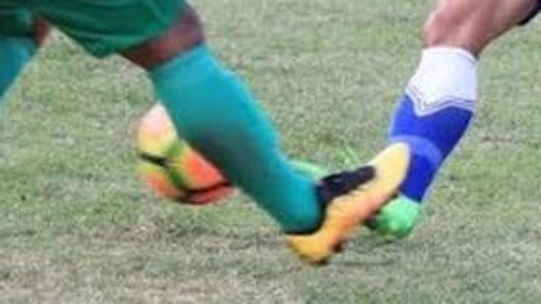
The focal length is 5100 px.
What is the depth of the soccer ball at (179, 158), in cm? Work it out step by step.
Endpoints: (142, 116), (219, 201)
True span ≈ 31.7 cm
Span in the image = √((219 - 142)² + (201 - 116)²) = 115 px
Distance from the camera = focal length · true span / span in the image = 5100 · 31.7 / 115 = 1405.8 cm
